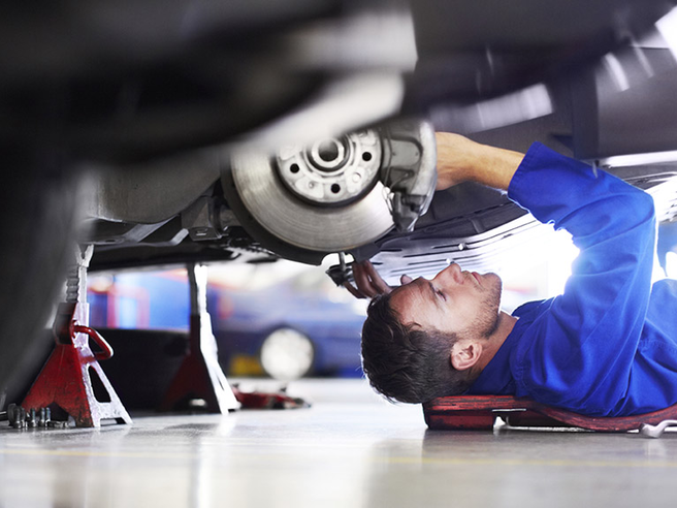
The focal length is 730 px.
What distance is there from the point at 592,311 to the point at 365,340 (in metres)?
0.58

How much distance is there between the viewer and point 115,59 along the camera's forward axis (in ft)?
1.18

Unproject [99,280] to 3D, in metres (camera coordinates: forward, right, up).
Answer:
(4.72, -1.57, -0.17)

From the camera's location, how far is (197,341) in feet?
7.38

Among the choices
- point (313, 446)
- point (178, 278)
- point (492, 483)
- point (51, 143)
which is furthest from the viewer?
point (178, 278)

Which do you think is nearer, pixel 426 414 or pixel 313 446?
pixel 313 446

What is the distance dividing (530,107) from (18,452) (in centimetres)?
91

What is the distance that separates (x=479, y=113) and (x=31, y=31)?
0.87m

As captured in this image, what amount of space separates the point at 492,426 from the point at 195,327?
1024mm

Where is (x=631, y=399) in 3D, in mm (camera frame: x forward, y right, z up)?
(1449, 567, -282)

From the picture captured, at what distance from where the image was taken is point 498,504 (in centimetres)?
58

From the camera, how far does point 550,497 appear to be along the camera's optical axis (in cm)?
62

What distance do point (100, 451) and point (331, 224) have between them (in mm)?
523

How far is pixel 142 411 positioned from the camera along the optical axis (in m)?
2.28

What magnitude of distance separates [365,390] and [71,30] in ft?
12.7

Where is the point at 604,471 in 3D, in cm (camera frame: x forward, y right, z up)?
(82, 29, -24)

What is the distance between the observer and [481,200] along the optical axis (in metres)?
1.63

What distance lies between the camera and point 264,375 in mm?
5551

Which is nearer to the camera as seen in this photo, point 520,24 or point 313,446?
point 520,24

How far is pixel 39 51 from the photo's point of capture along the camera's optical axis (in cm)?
35

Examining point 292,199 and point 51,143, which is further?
point 292,199

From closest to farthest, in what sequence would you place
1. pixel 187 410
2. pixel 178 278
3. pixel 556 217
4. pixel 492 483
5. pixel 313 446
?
pixel 492 483 → pixel 313 446 → pixel 556 217 → pixel 187 410 → pixel 178 278

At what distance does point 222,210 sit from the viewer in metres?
1.39
